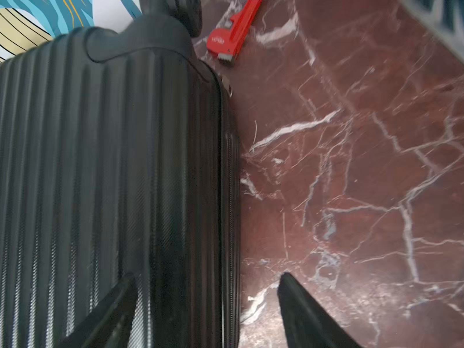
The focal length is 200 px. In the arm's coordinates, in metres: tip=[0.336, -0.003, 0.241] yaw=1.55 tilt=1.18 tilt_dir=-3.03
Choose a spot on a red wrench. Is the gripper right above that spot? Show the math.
Red wrench: at (225, 40)
Going straight down, the gripper lands at: (253, 320)
Gap right in the image: about 0.025 m, ignoring height (the point only appears left of the landing spot because of the viewpoint)
Gap up in the image: about 0.256 m
Image right, in the arm's axes = (cos(yaw), sin(yaw)) = (cos(1.55), sin(1.55)) = (0.021, 1.000)
Image up, in the arm's axes = (-sin(yaw), cos(yaw)) = (-1.000, 0.021)
Move = gap right * image right + gap up * image up = 0.025 * (0.021, 1.000) + 0.256 * (-1.000, 0.021) = (-0.255, 0.030) m
New position = tip + move = (0.336, -0.003) + (-0.255, 0.030) = (0.081, 0.027) m
Distance to move = sqrt((-0.255)^2 + 0.030^2) = 0.257 m
Lined up (within 0.02 m)? 0.257 >= 0.02, so no
